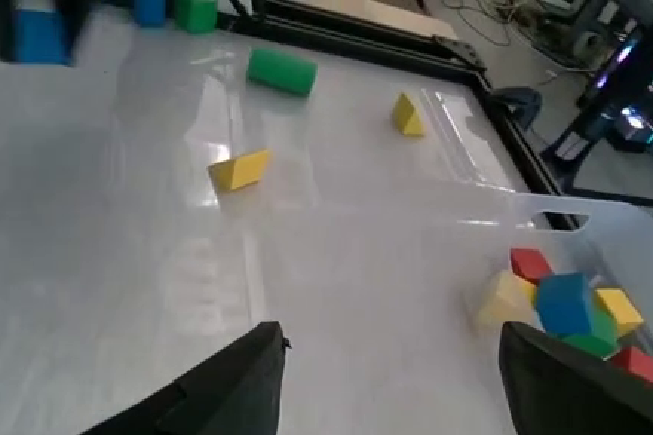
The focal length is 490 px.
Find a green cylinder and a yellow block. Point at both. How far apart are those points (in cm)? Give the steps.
Green cylinder: pixel (284, 72), depth ≈ 44.7 cm
Yellow block: pixel (233, 172), depth ≈ 34.9 cm
Difference across the image ≈ 11.5 cm
Depth difference = 44.7 - 34.9 = 9.8 cm
Distance = sqrt(difference across the image^2 + depth difference^2) = sqrt(11.5^2 + 9.8^2) = 15.1 cm
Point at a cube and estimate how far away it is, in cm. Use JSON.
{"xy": [527, 260], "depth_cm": 36.0}
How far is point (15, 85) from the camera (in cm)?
35.6
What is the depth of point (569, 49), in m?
3.59
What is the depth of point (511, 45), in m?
3.29
